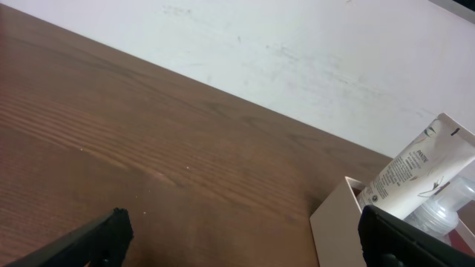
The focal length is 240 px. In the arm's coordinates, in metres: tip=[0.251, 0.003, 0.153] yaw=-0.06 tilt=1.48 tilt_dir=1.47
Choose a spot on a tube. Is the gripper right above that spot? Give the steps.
Tube: at (439, 153)
Where the gripper would land: below the image
Error right in the image ≈ 0.195 m
Error up in the image ≈ 0.119 m
Image right, in the arm's axes = (cos(yaw), sin(yaw)) = (cos(-0.06), sin(-0.06)) = (0.998, -0.060)
Image up, in the arm's axes = (-sin(yaw), cos(yaw)) = (0.060, 0.998)
Move = error right × image right + error up × image up = 0.195 × (0.998, -0.060) + 0.119 × (0.060, 0.998) = (0.202, 0.107) m
Goal = tip + move = (0.251, 0.003) + (0.202, 0.107) = (0.453, 0.110) m
Length of the move = √(0.202² + 0.107²) = 0.229 m
Lined up (within 0.02 m)? 0.229 ≥ 0.02, so no
